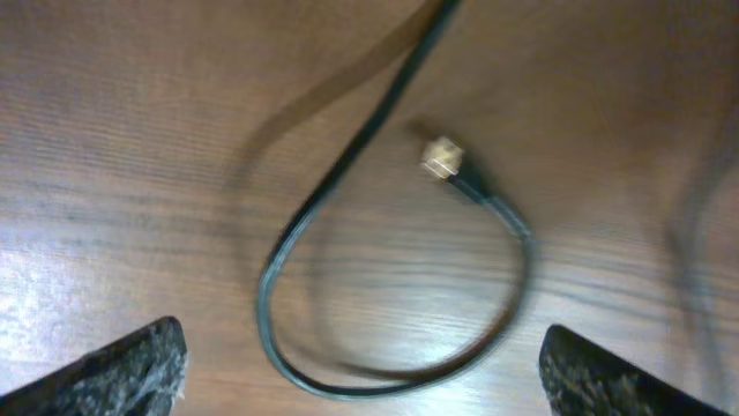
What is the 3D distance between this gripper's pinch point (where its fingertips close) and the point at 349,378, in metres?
0.106

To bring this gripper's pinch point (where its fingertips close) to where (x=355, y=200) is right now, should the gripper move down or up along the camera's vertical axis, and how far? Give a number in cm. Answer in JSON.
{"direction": "up", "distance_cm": 3.7}

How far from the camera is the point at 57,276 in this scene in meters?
0.151

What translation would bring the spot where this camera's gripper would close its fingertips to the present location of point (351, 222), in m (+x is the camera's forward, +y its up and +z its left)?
(0.065, 0.028, 0.007)

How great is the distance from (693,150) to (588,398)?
6.11 inches

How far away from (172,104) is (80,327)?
10.6 centimetres

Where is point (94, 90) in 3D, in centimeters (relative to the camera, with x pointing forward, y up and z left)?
(13.1, 4.2, 9.8)

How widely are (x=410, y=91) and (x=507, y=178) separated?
58 millimetres

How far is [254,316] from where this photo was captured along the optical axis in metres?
0.169

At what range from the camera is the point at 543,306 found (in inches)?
7.45

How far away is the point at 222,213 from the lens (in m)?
0.152

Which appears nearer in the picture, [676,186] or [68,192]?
[68,192]

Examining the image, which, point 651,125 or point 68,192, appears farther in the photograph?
point 651,125

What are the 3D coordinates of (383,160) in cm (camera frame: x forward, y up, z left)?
(15.3, 2.0, -0.5)

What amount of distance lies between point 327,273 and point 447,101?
8.9cm

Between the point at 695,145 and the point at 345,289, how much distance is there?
0.570 ft

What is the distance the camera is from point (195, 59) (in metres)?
0.132

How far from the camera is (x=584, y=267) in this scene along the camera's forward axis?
18.5 cm

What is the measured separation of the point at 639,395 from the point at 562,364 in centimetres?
2.3

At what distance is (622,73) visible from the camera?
0.509 feet

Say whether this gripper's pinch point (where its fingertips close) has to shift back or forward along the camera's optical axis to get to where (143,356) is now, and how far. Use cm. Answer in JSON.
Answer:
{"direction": "back", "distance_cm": 1.9}

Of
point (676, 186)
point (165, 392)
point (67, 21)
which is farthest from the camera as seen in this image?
point (676, 186)

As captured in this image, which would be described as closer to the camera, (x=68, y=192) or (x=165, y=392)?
(x=165, y=392)

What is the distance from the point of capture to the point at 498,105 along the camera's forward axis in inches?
6.00

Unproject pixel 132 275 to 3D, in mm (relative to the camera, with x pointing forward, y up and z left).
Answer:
(155, -28, 99)

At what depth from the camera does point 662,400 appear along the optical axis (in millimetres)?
60

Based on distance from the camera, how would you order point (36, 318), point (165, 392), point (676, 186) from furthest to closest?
point (676, 186), point (36, 318), point (165, 392)
